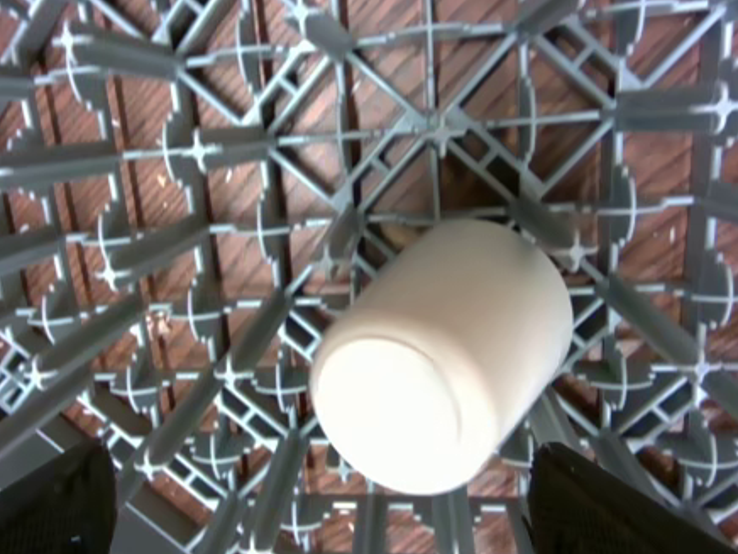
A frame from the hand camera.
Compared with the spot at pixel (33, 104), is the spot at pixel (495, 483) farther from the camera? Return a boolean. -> True
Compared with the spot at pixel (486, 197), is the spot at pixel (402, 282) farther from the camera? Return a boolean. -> False
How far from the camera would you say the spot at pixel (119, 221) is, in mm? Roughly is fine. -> 246 mm, roughly.
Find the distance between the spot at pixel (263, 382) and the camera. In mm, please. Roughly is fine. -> Estimated at 260 mm.
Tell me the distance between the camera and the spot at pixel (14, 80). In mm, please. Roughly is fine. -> The camera is 226 mm from the spot at pixel (14, 80).
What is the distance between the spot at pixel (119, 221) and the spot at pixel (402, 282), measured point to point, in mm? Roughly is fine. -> Roughly 148 mm in a straight line.
